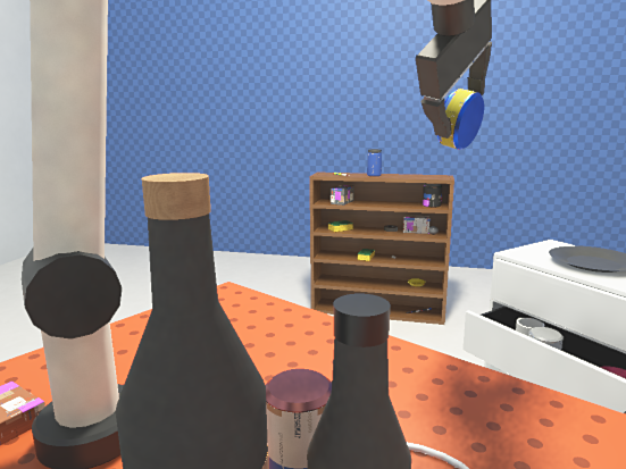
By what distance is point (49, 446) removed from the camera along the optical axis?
1.447 feet

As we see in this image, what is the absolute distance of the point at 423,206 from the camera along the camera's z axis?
2.27 m

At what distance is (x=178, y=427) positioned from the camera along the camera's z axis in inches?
8.38

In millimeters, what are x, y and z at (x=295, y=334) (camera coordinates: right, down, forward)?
(-26, 153, 719)

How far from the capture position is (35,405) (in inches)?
20.08

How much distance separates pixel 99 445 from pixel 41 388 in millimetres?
190

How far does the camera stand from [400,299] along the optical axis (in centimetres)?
251.2

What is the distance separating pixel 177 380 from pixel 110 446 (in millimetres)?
307

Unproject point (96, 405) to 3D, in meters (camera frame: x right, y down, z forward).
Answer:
(-0.211, 0.167, 0.461)

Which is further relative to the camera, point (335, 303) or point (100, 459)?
point (100, 459)

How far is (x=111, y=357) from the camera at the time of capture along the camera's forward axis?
18.69 inches

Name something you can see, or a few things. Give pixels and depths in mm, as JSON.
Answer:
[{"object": "can", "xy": [462, 117], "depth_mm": 662}, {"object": "bottle", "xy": [190, 369], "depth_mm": 217}]

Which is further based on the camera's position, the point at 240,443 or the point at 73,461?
the point at 73,461

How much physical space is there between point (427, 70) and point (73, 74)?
0.39m

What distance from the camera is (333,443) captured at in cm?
25.1

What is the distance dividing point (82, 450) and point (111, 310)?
0.14 metres

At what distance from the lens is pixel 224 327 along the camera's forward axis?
0.764ft

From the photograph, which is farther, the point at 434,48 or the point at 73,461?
the point at 434,48
